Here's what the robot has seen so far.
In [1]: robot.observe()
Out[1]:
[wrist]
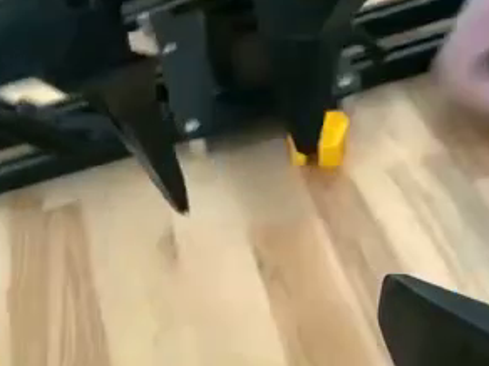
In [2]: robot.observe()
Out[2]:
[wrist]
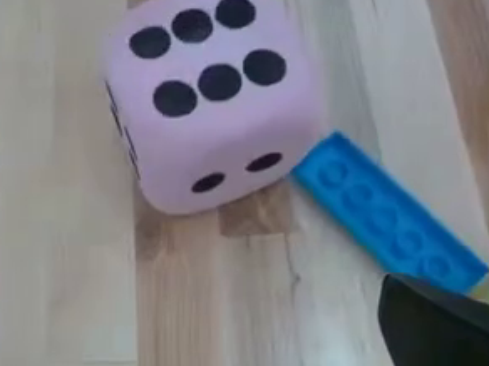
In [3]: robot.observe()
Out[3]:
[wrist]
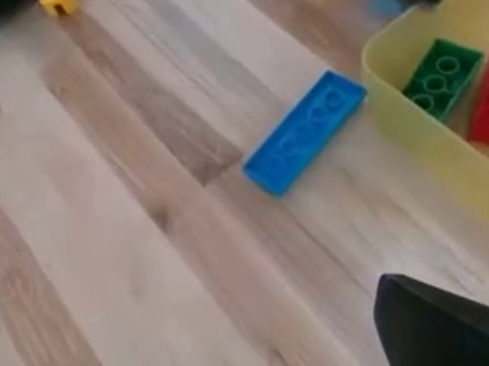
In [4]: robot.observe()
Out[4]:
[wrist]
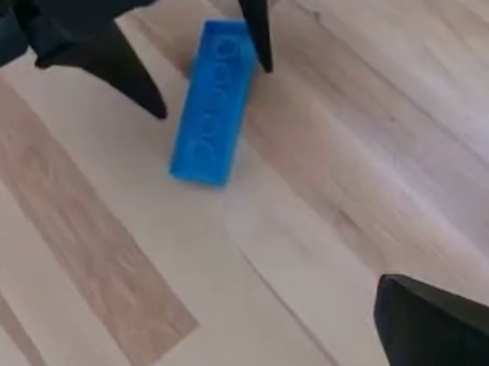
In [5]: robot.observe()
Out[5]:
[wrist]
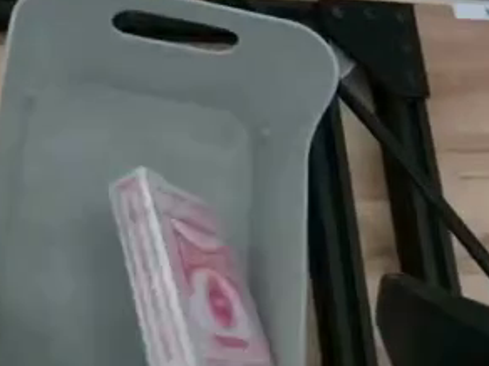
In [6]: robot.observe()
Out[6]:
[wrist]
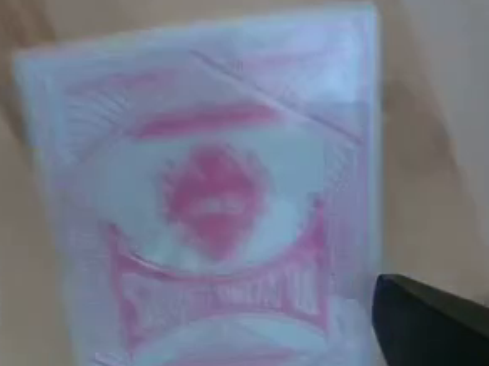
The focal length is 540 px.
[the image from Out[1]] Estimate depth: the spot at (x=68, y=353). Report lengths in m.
about 0.292 metres
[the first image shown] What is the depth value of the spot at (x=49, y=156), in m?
about 0.387 metres
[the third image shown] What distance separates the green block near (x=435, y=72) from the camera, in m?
about 0.389 metres
